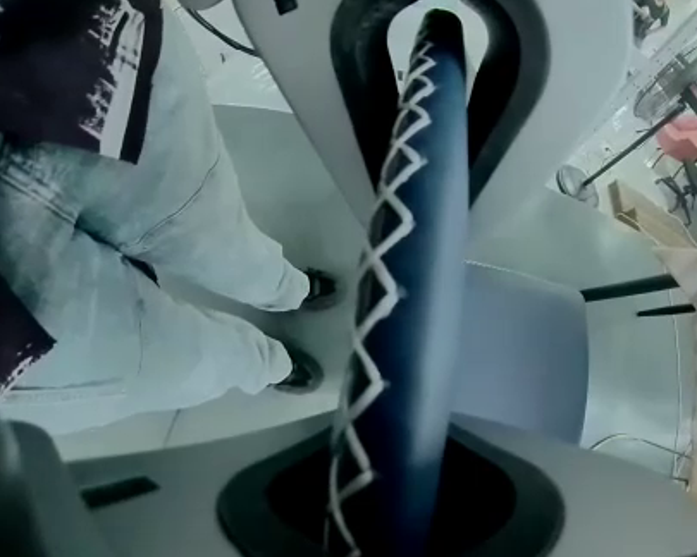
[request] Give me the range from the camera to pixel (272, 377).
[reply] approximately 67.3 cm
[request] Give me the range from the camera to pixel (338, 387).
[reply] approximately 78.9 cm
[request] Give me the range from the camera to pixel (629, 348).
[reply] approximately 79.8 cm
[request] Give me the range from the camera to pixel (185, 434).
[reply] approximately 74.4 cm
[request] Give me the range from the camera to pixel (274, 138).
[reply] approximately 108.1 cm
